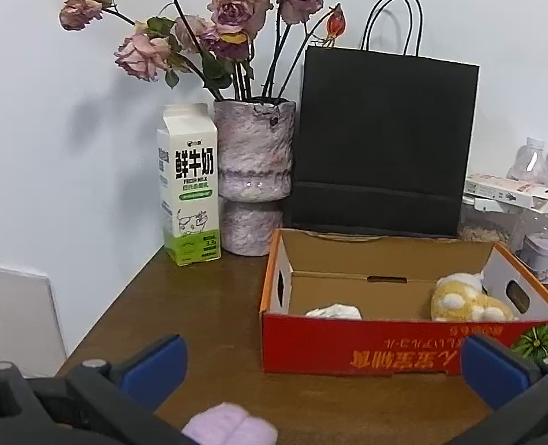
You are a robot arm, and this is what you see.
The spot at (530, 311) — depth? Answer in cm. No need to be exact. It's 46 cm away.
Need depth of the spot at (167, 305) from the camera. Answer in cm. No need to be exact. The depth is 54 cm.
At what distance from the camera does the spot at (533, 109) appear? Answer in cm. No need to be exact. It's about 65 cm away.
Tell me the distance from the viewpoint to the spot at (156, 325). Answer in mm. 498 mm from the camera.
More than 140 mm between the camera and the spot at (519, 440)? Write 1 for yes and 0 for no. 0
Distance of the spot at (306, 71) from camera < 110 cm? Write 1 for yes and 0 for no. 1
